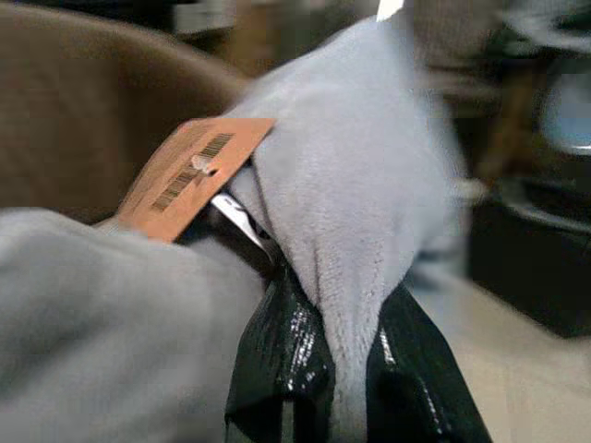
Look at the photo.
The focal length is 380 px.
hey which is further back, point (78, 326) or point (343, 90) point (343, 90)
hey which is further back, point (270, 340) or point (561, 167) point (561, 167)
distance from camera to point (90, 413), in m? Digits only. 0.078
What distance is point (318, 184) from the camera at, in m? Digits only. 0.085
How far does the camera sit from point (103, 404), in m? Digits only. 0.079
